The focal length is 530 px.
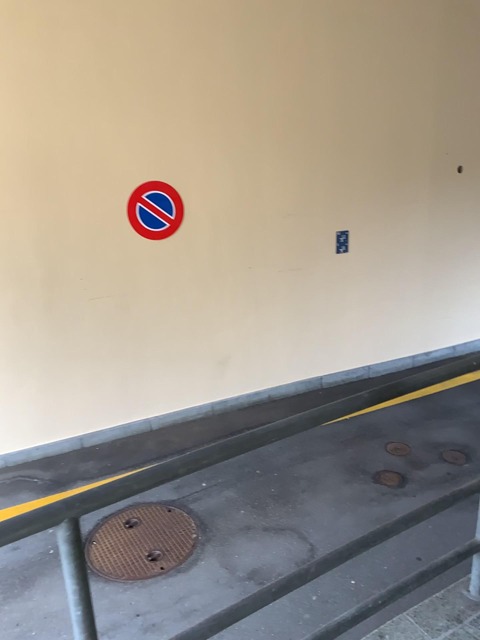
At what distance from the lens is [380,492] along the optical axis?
3898 millimetres

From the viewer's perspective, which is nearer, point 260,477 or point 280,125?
point 260,477

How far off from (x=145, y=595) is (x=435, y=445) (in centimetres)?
265

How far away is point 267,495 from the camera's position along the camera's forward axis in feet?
13.0

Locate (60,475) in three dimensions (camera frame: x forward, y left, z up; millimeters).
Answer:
(4418, 1490, -1349)

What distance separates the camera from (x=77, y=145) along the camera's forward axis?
164 inches

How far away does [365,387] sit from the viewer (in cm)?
134

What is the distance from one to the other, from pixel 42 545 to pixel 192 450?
3016 mm

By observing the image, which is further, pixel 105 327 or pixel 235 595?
pixel 105 327

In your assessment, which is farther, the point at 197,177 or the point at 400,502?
the point at 197,177

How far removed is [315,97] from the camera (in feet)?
16.1

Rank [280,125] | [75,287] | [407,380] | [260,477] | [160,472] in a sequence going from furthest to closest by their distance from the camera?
[280,125] → [75,287] → [260,477] → [407,380] → [160,472]

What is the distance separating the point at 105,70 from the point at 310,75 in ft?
6.09

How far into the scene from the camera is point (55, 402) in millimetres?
4617

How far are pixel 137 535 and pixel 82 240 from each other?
233 centimetres

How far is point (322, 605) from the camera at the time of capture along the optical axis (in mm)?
2992

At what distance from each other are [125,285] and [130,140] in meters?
1.21

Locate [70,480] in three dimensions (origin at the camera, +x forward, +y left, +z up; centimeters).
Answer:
(436, 139, -137)

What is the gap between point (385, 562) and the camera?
3.25 meters

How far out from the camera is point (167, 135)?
4.44m

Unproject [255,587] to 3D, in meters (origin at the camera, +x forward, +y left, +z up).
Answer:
(3.07, -0.09, -1.59)

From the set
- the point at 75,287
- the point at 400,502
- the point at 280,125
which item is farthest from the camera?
the point at 280,125

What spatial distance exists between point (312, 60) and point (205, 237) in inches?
74.1
